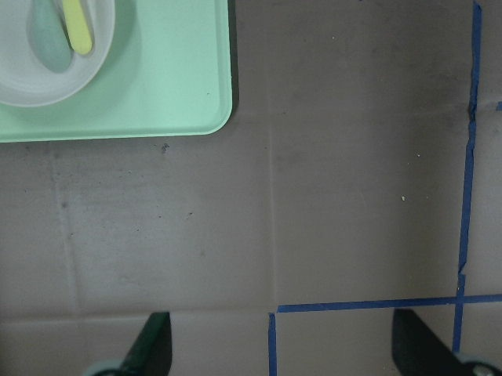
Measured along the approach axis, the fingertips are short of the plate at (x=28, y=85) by 25.5cm.
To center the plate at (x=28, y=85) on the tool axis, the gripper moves 26.2cm to the left and 14.7cm up.
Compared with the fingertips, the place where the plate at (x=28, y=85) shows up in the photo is higher.
